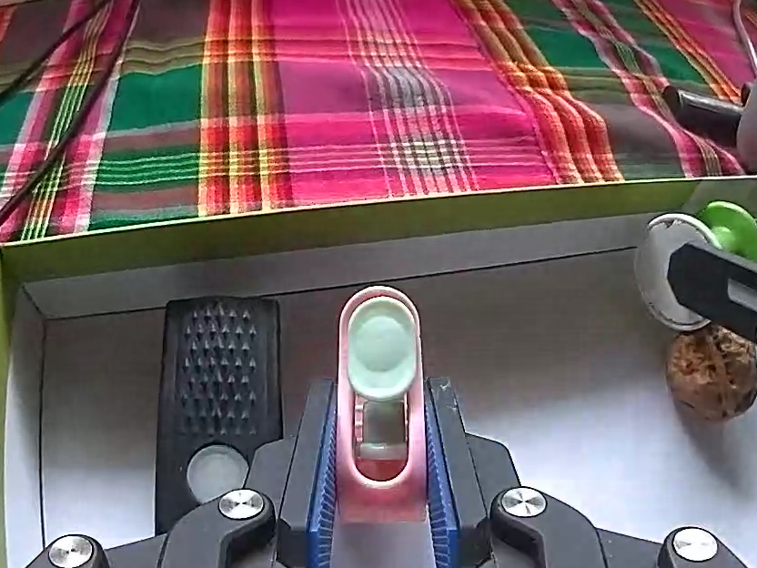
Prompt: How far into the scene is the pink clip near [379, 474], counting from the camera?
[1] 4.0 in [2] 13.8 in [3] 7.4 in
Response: 1

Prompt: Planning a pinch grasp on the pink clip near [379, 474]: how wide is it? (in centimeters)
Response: 1.7 cm.

